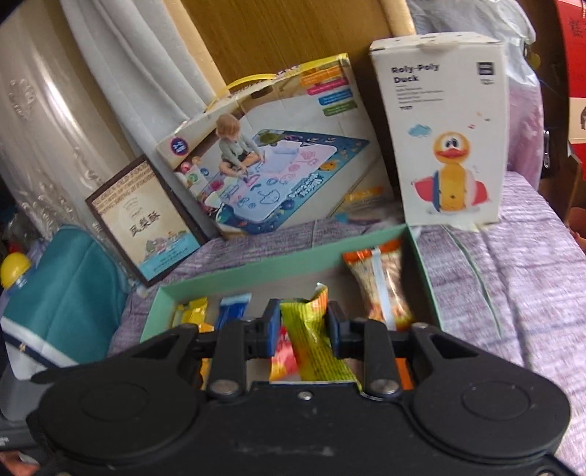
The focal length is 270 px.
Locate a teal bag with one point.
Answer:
(62, 293)

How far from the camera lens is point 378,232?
30.0 cm

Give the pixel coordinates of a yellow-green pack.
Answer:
(315, 344)

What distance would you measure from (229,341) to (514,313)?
0.284 m

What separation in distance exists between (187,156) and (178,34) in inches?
7.56

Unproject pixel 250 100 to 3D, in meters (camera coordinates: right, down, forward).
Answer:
(-0.069, -0.181, 0.312)

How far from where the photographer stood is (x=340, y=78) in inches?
11.17

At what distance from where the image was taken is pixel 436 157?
0.272 meters

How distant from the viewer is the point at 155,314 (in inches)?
14.45

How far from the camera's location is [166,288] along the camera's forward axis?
393 mm

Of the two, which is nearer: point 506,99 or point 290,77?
point 506,99

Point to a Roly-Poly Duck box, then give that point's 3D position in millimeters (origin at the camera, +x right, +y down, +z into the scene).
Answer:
[447, 131], at (153, -116, 244)

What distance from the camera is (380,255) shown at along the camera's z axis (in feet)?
0.948

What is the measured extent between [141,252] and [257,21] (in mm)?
460

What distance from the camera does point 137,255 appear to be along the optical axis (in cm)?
47.4

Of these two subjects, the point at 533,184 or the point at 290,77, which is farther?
the point at 533,184

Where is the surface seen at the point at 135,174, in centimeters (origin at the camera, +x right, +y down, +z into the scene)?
(-31.0, -12.3, 42.2)

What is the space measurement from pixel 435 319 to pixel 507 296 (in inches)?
4.10

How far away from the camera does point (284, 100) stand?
311 mm

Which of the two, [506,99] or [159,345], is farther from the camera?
[506,99]
